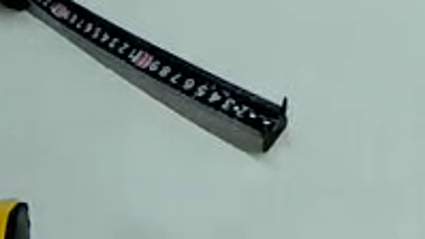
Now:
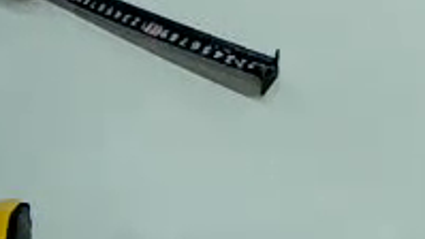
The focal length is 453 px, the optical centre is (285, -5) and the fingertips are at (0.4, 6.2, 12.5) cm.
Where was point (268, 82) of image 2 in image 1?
[272, 135]
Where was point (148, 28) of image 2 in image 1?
[136, 58]
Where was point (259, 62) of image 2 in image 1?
[263, 112]
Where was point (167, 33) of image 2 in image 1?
[157, 65]
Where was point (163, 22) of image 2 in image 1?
[153, 51]
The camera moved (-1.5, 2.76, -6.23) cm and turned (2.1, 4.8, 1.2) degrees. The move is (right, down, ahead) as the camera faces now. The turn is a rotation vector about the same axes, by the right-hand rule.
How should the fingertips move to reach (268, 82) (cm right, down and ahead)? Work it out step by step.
Match in image 1: (272, 135)
Lens distortion: small
Corrected for the turn = (272, 135) rotated by (-2.1, -4.8, -1.2) degrees = (237, 155)
Parallax in y = 155 - 82 = 73 px
Pixels from centre = 155 - (-5) = 160 px
Depth = (focal length × move down - pixels from centre × move ahead) / parallax = (453 × 2.76 - 160 × (-6.23)) / 73 = (1250.28 - (-996.8)) / 73 = 2247.08 / 73 = 30.8 cm
Right of the camera = (x - centre x) × depth / focal length = (268 - 285) × 30.8 / 453 = -1.2 cm
Down from the camera = (y - centre y) × depth / focal length = (82 - (-5)) × 30.8 / 453 = 5.9 cm
Offset = (right, down, depth) - fingertips = (-1.2, 5.9, 30.8) - (0.4, 6.2, 12.5) = (-1.6, -0.3, 18.3) cm
Would closing now pinch that exact spot? no
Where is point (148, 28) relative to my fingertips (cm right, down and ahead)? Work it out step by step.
Match in image 1: (136, 58)
Lens distortion: small
Corrected for the turn = (136, 58) rotated by (-2.1, -4.8, -1.2) degrees = (93, 81)
Parallax in x = 93 - 148 = -55 px
Pixels from centre = 93 - 285 = -192 px
Depth = (focal length × move right - pixels from centre × move ahead) / parallax = (453 × (-1.5) - (-192) × (-6.23)) / (-55) = (-679.5 - 1196.16) / (-55) = -1875.66 / (-55) = 34.1 cm
Right of the camera ≈ -10.7 cm
Down from the camera ≈ 2.6 cm
Offset = (right, down, depth) - fingertips = (-10.7, 2.6, 34.1) - (0.4, 6.2, 12.5) = (-11.1, -3.6, 21.6) cm
Would closing now pinch that exact spot? no
